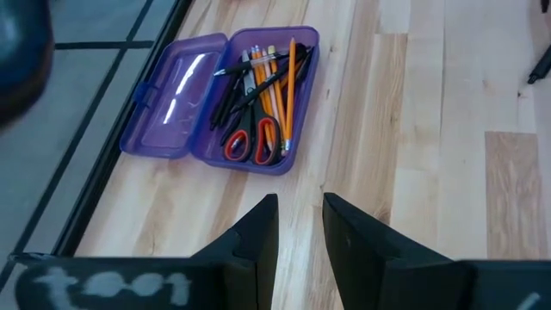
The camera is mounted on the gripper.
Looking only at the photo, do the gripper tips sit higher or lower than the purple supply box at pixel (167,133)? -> Lower.
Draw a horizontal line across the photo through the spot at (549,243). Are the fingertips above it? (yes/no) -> Yes.
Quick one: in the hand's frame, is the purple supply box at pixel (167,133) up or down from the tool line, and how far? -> Down 2.1 inches.
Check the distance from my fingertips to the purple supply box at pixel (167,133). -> Roughly 14.4 inches.
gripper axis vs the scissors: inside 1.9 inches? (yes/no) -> No.
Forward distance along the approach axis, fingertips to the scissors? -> Roughly 9.5 inches.
